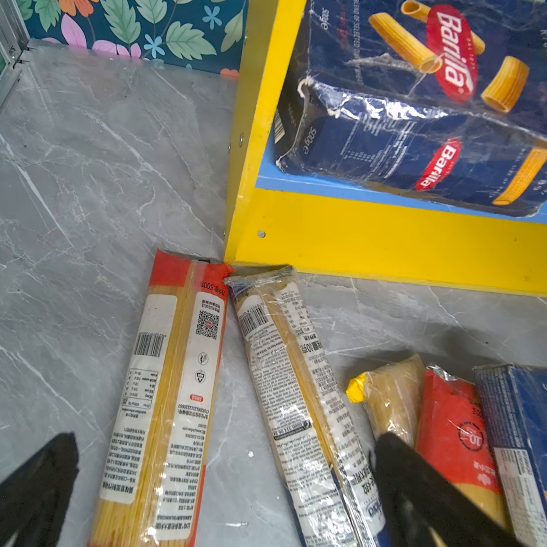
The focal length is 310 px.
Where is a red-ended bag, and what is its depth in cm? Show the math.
Pixel: (169, 402)
Edge pixels: (121, 397), (211, 415)
Span in pixels = √((211 − 121)² + (415 − 397)²) = 92 px
Real span ≈ 8.1 cm
Depth = focal length × real span ÷ span in pixels = 310 × 8.1 ÷ 92 = 27.3 cm
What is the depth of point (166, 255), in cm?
33.4
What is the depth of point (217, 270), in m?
0.327
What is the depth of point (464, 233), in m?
0.397
